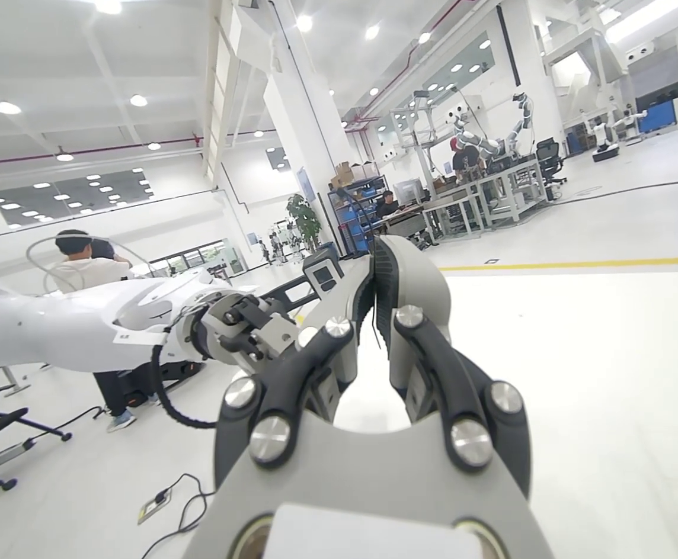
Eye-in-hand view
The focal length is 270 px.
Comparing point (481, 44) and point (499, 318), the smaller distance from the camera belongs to point (499, 318).
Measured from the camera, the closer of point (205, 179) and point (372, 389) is point (372, 389).
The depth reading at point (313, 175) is 4.91 meters.
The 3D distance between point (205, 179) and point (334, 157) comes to 4.29 meters.
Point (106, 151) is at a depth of 6.61 meters.
